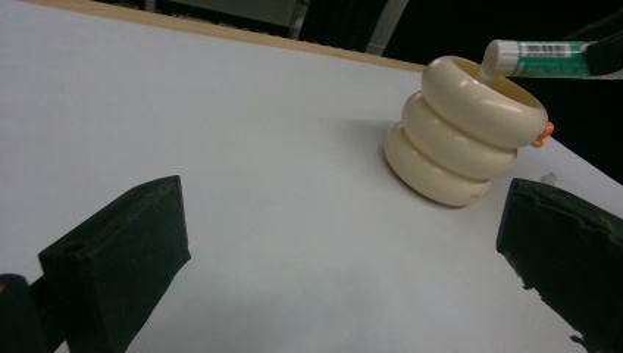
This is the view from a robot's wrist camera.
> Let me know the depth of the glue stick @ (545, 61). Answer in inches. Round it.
Approximately 9in.
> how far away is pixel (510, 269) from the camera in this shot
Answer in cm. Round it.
Approximately 24cm.
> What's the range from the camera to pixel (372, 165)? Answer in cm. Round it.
Approximately 29cm.
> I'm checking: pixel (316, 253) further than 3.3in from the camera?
Yes.
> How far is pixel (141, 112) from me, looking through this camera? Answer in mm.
Approximately 229mm.
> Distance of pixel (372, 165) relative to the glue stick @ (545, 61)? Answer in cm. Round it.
Approximately 15cm.
